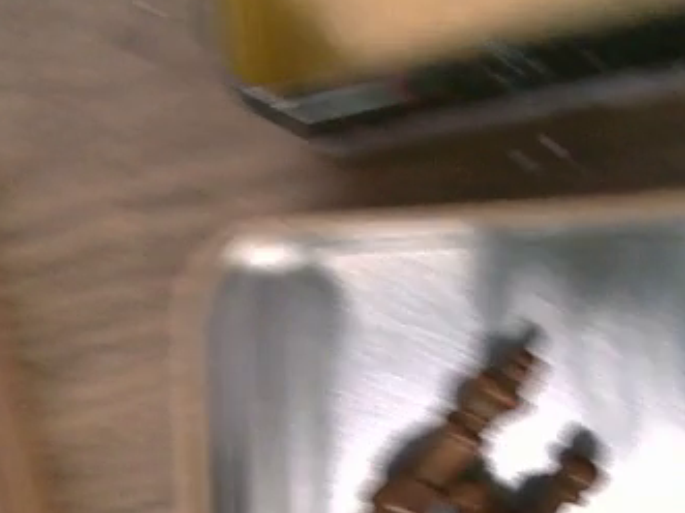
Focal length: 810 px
How far away does the spot at 193,145 sit from the point where this was shot? Answer in centimeters.

23.1 cm

What's the distance from my viewpoint to the spot at 325,443? Answer in centimeters.

21.0 cm

The spot at 141,54 vs the spot at 673,303: is the first one nearer the camera?

no

